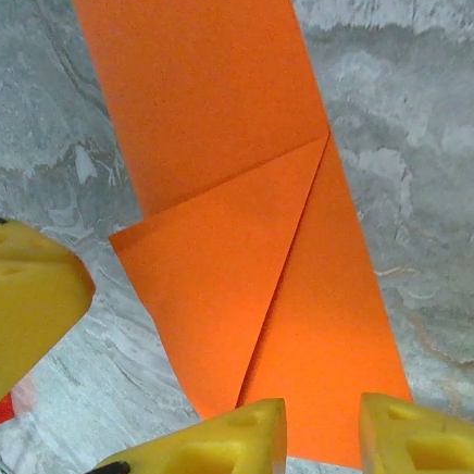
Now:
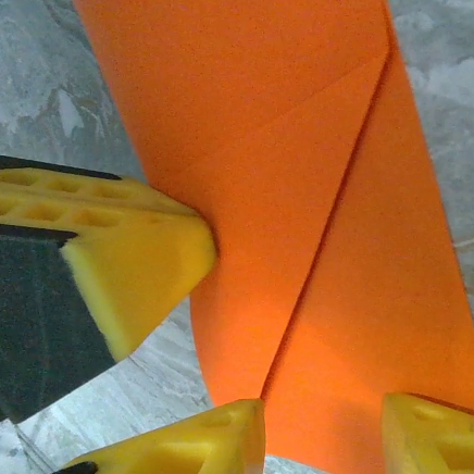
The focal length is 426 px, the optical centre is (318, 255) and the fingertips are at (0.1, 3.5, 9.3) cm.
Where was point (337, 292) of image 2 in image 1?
[295, 311]
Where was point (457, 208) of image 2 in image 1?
[382, 247]
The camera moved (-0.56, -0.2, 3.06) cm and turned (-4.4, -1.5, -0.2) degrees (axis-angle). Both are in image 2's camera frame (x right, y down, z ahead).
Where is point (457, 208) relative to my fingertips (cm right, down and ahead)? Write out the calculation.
Match in image 1: (382, 247)
Lens distortion: small
With the camera's turn undone = (382, 247) rotated by (4.4, 1.5, 0.2) degrees = (394, 214)
Parallax in x = 394 − 457 = -63 px
Pixels from centre = 394 − 318 = 76 px
Depth = (focal length × move right − pixels from centre × move ahead) ÷ parallax = (426 × (-0.56) − 76 × 3.06) ÷ (-63) = (-238.56 − 232.56) ÷ (-63) = -471.12 ÷ (-63) = 7.5 cm
Right of the camera = (x − centre x) × depth ÷ focal length = (457 − 318) × 7.5 ÷ 426 = 2.4 cm
Down from the camera = (y − centre y) × depth ÷ focal length = (208 − 255) × 7.5 ÷ 426 = -0.8 cm
From the fingertips = (right, down, depth) − fingertips = (2.4, -0.8, 7.5) − (0.1, 3.5, 9.3) = (2.3, -4.3, -1.8) cm
Is that point where the fingertips would close? no
